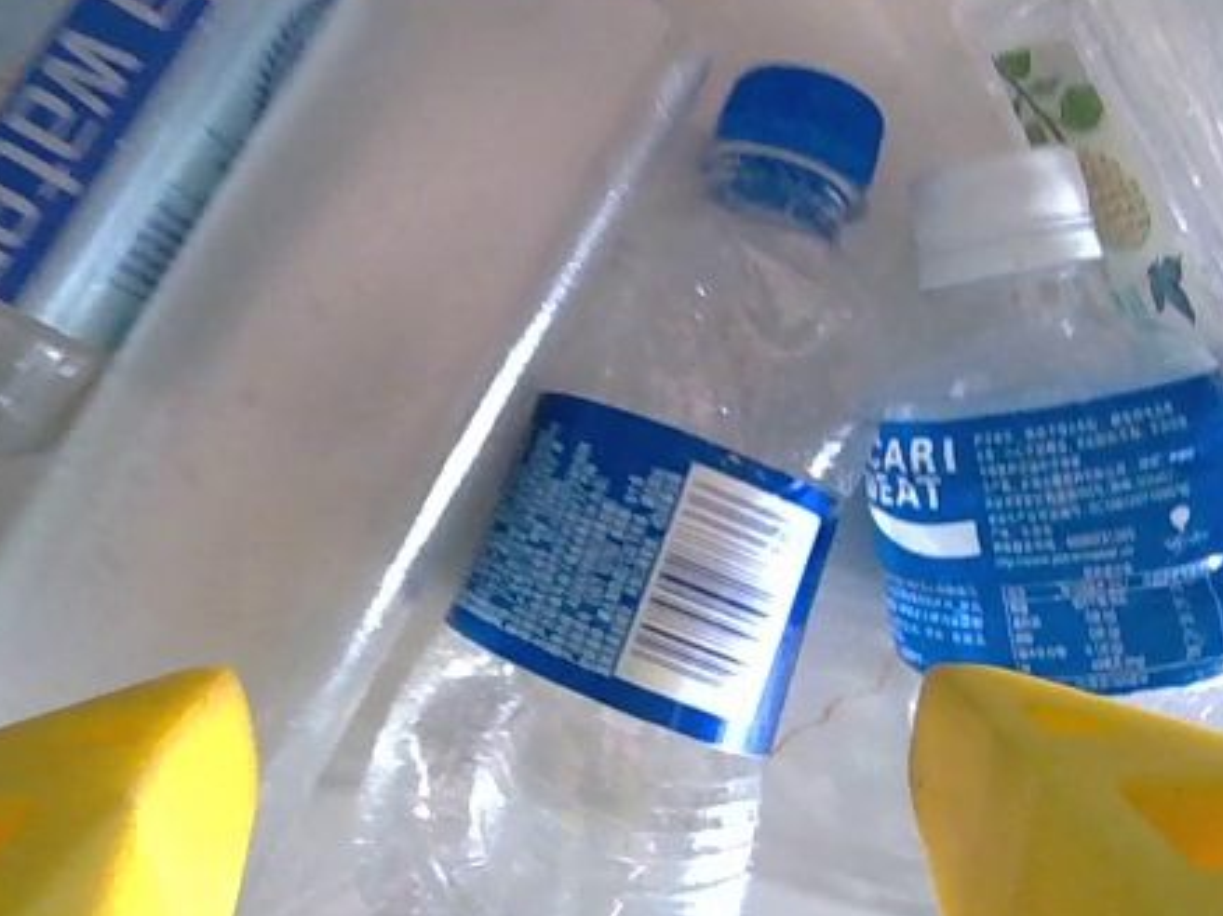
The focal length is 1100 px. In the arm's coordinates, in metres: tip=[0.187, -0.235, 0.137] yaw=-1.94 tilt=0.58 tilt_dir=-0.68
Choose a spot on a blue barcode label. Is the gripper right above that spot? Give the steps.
Blue barcode label: at (646, 599)
Where the gripper would land: (484, 597)
Offset right in the image: about 0.023 m
Offset up in the image: about 0.001 m
Image right, in the arm's axes = (cos(yaw), sin(yaw)) = (cos(-1.94), sin(-1.94)) = (-0.361, -0.933)
Image up, in the arm's axes = (-sin(yaw), cos(yaw)) = (0.933, -0.361)
Move = offset right * image right + offset up * image up = 0.023 * (-0.361, -0.933) + 0.001 * (0.933, -0.361) = (-0.007, -0.022) m
New position = tip + move = (0.187, -0.235) + (-0.007, -0.022) = (0.180, -0.257) m
Distance to move = sqrt((-0.007)^2 + (-0.022)^2) = 0.023 m
Lined up (within 0.02 m)? 0.023 >= 0.02, so no
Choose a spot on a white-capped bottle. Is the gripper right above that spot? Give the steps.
White-capped bottle: at (1079, 515)
Where the gripper would land: (484, 597)
Offset right in the image: about 0.091 m
Offset up in the image: about 0.012 m
Image right, in the arm's axes = (cos(yaw), sin(yaw)) = (cos(-1.94), sin(-1.94)) = (-0.361, -0.933)
Image up, in the arm's axes = (-sin(yaw), cos(yaw)) = (0.933, -0.361)
Move = offset right * image right + offset up * image up = 0.091 * (-0.361, -0.933) + 0.012 * (0.933, -0.361) = (-0.022, -0.089) m
New position = tip + move = (0.187, -0.235) + (-0.022, -0.089) = (0.165, -0.324) m
Distance to move = sqrt((-0.022)^2 + (-0.089)^2) = 0.092 m
Lined up (within 0.02 m)? 0.092 >= 0.02, so no
